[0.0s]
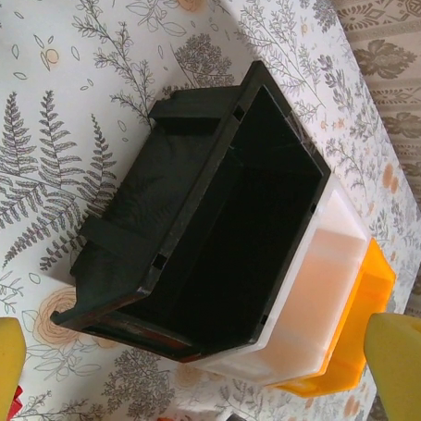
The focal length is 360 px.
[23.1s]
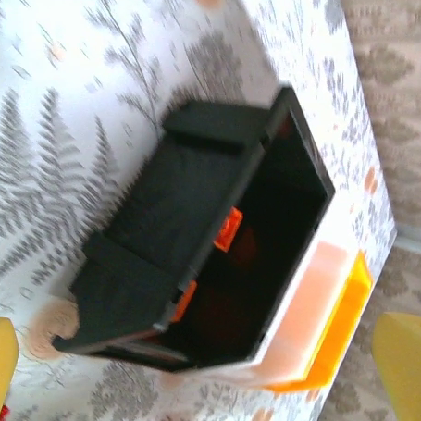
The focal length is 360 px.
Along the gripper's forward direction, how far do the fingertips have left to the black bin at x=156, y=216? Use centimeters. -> 11.1 cm
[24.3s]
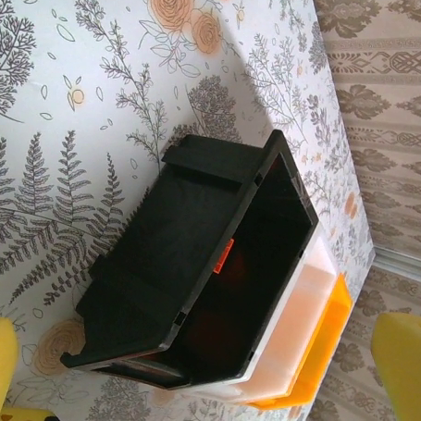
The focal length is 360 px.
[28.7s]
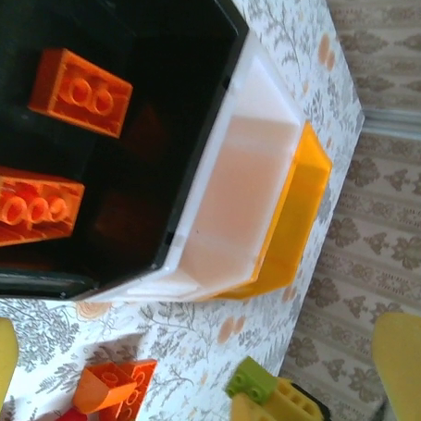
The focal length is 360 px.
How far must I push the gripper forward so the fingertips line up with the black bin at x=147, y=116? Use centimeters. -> 13.4 cm
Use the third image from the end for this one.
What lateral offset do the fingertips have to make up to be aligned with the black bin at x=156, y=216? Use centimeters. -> left by 2.0 cm
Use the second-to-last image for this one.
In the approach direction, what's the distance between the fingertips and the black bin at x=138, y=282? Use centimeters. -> 9.6 cm
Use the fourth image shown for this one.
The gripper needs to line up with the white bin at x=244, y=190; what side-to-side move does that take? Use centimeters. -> right by 4.4 cm
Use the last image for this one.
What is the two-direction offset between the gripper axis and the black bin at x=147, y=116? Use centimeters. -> left by 2.5 cm; up by 2.5 cm
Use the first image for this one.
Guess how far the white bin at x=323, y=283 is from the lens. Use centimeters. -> 35.5 cm
